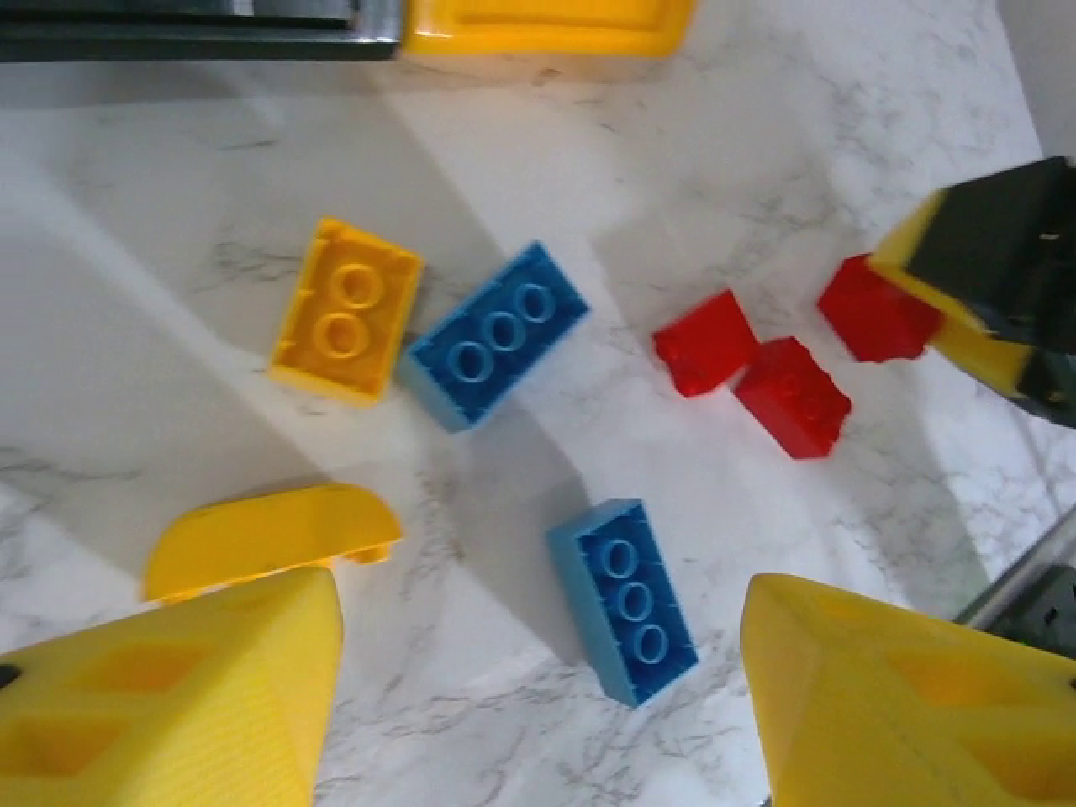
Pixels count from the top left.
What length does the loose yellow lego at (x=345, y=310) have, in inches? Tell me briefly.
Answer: 1.9 in or so.
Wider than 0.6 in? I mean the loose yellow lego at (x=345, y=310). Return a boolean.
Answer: True
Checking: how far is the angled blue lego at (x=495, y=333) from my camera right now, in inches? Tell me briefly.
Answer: 8.5 in, roughly.
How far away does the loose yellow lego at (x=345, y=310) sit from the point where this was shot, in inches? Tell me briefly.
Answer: It's 7.6 in away.
